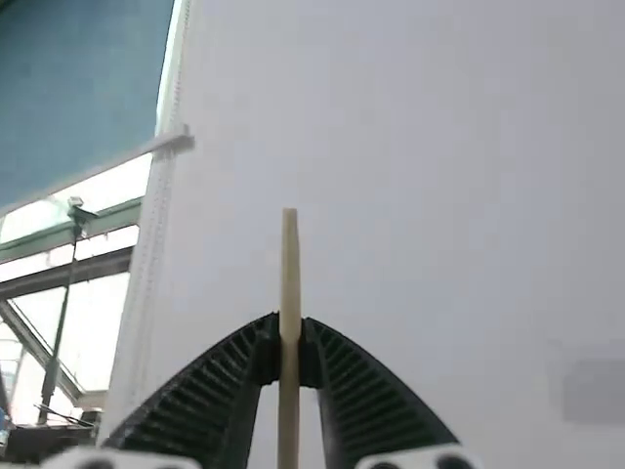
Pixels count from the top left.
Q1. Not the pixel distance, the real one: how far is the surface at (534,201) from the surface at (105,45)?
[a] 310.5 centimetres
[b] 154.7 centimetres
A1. [a] 310.5 centimetres

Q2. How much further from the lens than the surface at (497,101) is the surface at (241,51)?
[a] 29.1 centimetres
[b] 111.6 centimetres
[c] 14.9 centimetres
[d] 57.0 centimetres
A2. [a] 29.1 centimetres

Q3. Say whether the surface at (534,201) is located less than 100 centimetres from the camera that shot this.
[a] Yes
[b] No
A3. [a] Yes

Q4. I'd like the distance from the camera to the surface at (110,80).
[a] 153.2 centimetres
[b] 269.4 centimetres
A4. [b] 269.4 centimetres

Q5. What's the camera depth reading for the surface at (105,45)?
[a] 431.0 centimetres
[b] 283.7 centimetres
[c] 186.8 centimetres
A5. [b] 283.7 centimetres

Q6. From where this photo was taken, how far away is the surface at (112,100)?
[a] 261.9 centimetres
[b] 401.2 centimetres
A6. [a] 261.9 centimetres

